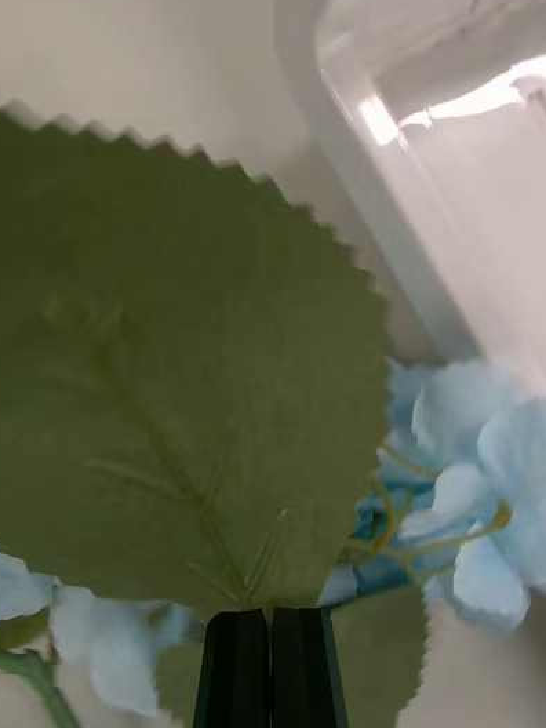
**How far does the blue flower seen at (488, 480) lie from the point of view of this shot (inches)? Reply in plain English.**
Maybe 5.9 inches.

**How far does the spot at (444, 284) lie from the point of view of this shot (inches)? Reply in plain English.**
Maybe 5.8 inches.

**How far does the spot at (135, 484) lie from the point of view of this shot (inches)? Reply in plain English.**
Maybe 4.0 inches.

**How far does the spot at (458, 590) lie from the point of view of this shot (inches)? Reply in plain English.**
Maybe 6.1 inches.

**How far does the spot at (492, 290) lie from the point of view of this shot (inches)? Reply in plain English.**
Maybe 7.3 inches.

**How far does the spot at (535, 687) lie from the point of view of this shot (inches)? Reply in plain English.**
Maybe 7.4 inches.

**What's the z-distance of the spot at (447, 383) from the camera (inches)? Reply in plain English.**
Its depth is about 5.8 inches.

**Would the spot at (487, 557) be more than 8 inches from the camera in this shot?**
no

